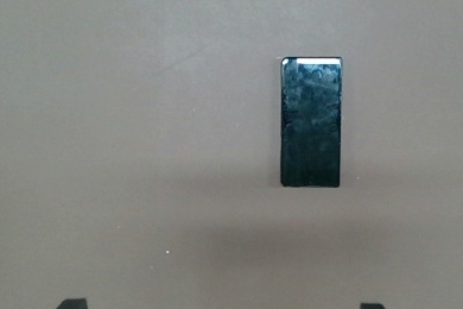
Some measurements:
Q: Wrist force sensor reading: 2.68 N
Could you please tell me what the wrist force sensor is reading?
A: 2.68 N
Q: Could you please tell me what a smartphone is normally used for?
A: It is normally used for making calls, sending messages and running apps.
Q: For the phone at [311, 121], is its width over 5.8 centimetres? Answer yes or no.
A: yes
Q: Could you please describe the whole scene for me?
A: A dark, rectangular object that looks like a smartphone lies on a plain greyish-brown surface, with a bright reflection along its top edge. The surface is mostly bare, with a few tiny pale specks and some soft shadows. Two small dark tips, probably parts of the gripper, show at the bottom edge of the photo.
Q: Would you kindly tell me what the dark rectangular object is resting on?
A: A plain greyish-brown surface.
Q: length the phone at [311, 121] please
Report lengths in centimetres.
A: Roughly 15.4 centimetres at its longest.
